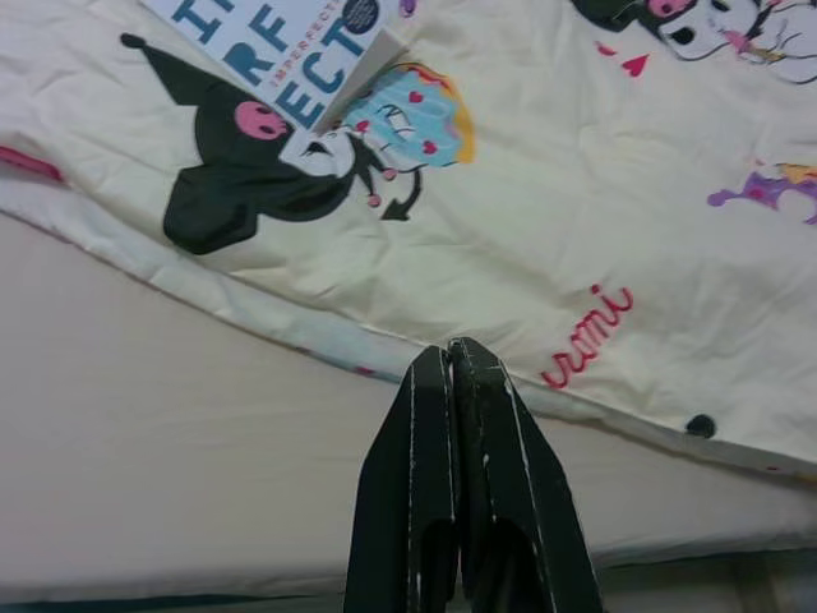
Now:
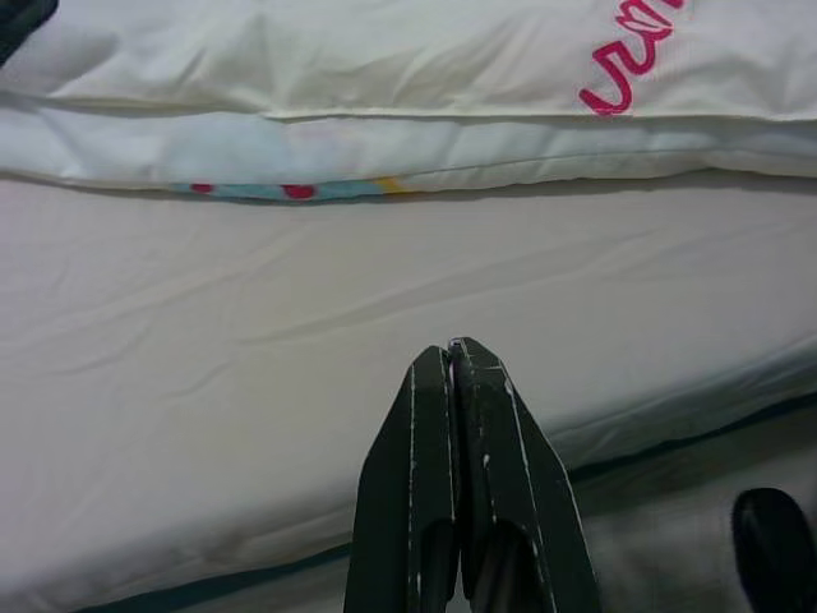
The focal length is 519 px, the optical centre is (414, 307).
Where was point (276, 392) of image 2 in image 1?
[317, 494]
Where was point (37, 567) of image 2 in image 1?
[147, 565]
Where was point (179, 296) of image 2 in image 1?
[272, 415]
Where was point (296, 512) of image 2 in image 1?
[309, 569]
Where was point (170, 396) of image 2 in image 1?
[252, 479]
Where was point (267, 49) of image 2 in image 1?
[373, 292]
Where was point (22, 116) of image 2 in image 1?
[207, 275]
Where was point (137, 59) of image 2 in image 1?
[295, 274]
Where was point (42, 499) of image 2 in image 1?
[160, 524]
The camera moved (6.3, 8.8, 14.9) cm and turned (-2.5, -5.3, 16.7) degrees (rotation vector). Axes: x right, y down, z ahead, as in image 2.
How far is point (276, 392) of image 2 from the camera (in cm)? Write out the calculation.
Match in image 1: (317, 494)
Lens distortion: small
Corrected for the turn = (317, 494) rotated by (2.5, 5.3, -16.7) degrees = (419, 480)
Parallax in x = 419 − 276 = 143 px
Pixels from centre = 419 − 414 = 5 px
Depth = (focal length × move right − pixels from centre × move ahead) ÷ parallax = (519 × 6.3 − 5 × 14.9) ÷ 143 = (3269.7 − 74.5) ÷ 143 = 3195.2 ÷ 143 = 22.3 cm
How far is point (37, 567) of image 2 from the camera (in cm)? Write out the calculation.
Match in image 1: (147, 565)
Lens distortion: small
Corrected for the turn = (147, 565) rotated by (2.5, 5.3, -16.7) degrees = (286, 584)
Parallax in x = 286 − 37 = 249 px
Pixels from centre = 286 − 414 = -128 px
Depth = (focal length × move right − pixels from centre × move ahead) ÷ parallax = (519 × 6.3 − (-128) × 14.9) ÷ 249 = (3269.7 − (-1907.2)) ÷ 249 = 5176.9 ÷ 249 = 20.8 cm
